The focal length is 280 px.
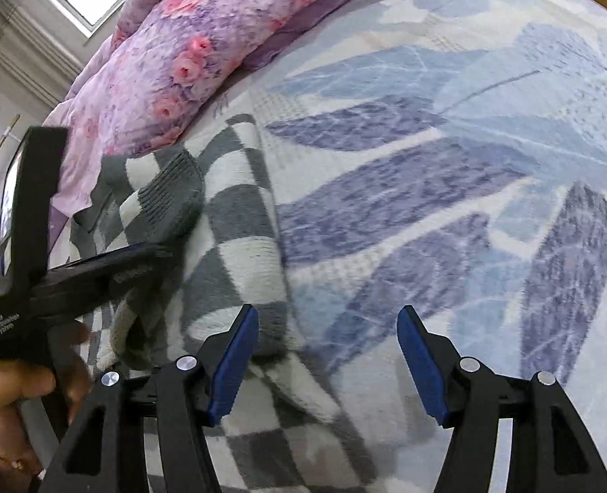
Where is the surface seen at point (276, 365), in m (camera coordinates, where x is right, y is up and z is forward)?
(-0.019, -0.082, 0.178)

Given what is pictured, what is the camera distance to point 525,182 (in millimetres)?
162

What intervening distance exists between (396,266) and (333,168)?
0.344ft

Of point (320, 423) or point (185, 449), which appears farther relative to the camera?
point (320, 423)

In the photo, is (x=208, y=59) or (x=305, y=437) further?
(x=208, y=59)

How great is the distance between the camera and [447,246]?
175 millimetres

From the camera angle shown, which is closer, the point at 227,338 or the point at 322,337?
the point at 227,338

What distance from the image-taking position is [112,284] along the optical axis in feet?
0.449

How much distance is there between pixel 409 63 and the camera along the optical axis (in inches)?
9.82

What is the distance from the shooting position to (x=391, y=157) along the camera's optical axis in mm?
217

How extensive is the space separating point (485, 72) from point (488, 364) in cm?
28.3

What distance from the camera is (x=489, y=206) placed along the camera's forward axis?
0.170 metres

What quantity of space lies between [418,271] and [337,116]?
0.176 m

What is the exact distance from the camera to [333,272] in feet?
0.666

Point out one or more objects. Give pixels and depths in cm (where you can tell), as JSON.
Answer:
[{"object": "sweater", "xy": [235, 235]}, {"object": "bedsheet", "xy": [461, 171], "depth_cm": 18.6}]

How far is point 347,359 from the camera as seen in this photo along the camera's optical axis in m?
0.176

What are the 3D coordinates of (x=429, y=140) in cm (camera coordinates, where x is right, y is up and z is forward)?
(10.6, 9.1, 20.7)

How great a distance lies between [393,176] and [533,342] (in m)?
0.168
